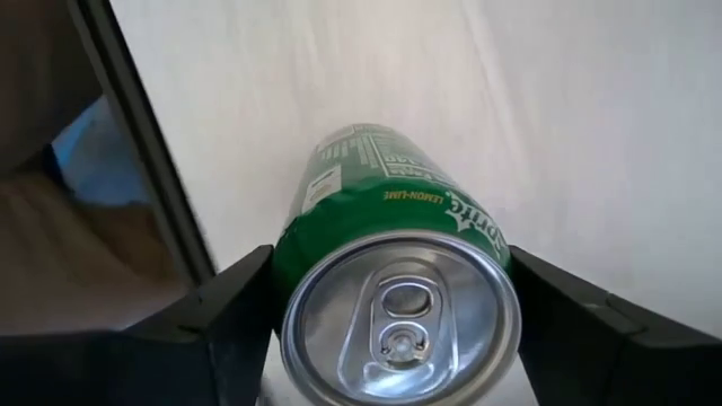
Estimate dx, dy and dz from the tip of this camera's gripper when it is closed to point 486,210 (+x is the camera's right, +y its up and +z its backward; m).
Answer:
(0.069, 0.014, -0.120)

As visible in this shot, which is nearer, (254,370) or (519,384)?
(254,370)

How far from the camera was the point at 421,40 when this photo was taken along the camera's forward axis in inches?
8.43

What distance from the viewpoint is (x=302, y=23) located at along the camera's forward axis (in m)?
0.214

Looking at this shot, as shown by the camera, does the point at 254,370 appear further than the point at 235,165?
No

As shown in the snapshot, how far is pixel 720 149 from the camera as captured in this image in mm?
222

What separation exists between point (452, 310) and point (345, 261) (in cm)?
2.8

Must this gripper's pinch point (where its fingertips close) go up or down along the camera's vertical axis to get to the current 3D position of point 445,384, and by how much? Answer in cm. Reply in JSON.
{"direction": "down", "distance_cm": 2.6}

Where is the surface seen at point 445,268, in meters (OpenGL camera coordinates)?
(0.019, -0.015, -0.081)

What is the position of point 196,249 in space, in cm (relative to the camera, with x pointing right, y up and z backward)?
(-10.5, -3.0, -23.5)

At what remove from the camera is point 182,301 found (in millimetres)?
70

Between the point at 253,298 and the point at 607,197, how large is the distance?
236mm

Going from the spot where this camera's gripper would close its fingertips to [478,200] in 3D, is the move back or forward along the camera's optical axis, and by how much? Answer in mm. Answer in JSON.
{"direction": "forward", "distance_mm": 120}

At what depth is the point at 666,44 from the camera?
0.213 m

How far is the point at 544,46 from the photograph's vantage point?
214mm

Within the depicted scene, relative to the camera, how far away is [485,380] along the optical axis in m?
0.087

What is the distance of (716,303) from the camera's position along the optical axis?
0.777 ft

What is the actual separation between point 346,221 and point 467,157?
16.2 cm

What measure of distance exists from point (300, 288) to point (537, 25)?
0.216 metres

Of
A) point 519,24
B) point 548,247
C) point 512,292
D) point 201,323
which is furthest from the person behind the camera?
point 548,247

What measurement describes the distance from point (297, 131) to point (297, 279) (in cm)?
15.8

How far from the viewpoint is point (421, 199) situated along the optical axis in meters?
0.082

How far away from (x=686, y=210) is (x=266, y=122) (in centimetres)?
26.8

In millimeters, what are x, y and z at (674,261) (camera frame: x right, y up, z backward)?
(202, -38, -233)

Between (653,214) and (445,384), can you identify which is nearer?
(445,384)

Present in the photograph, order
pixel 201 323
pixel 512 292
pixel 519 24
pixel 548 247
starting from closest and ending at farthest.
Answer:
pixel 201 323 < pixel 512 292 < pixel 519 24 < pixel 548 247

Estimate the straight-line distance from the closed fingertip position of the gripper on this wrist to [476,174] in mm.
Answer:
137
